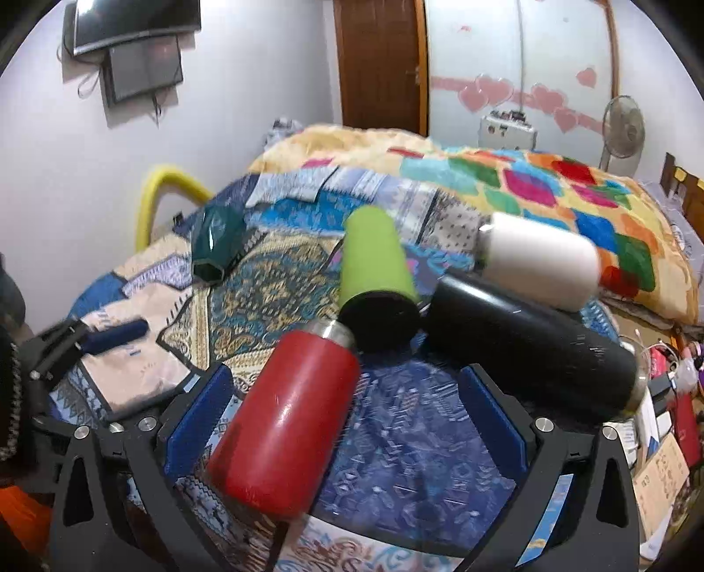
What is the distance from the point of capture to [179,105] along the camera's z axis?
3.053ft

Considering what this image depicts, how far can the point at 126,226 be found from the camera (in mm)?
907

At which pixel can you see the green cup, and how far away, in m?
(374, 264), 0.209 m

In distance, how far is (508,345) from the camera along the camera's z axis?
15.9 centimetres

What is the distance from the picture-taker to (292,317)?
0.255m

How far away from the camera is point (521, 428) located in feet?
0.205

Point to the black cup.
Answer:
[532,343]

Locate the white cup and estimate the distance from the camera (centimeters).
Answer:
(541, 264), 20.0 centimeters

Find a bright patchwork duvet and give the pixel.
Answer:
(572, 198)

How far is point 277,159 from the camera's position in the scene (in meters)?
0.704

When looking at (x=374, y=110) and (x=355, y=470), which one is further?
(x=374, y=110)

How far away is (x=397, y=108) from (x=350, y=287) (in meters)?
2.646

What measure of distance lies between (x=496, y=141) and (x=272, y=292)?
1.635 meters

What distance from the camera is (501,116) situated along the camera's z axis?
48.54 inches

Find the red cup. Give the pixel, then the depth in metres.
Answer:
(286, 427), 0.117 metres

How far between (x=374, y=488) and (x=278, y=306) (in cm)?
19.1

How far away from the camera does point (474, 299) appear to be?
0.175 meters

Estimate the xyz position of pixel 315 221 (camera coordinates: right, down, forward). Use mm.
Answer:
(-60, -145, 545)

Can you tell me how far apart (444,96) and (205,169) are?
5.436 ft

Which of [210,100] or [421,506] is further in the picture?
[210,100]

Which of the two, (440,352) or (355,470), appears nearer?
(355,470)

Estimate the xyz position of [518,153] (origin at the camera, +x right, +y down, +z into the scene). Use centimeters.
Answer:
(65.4, -51.8, 76.9)
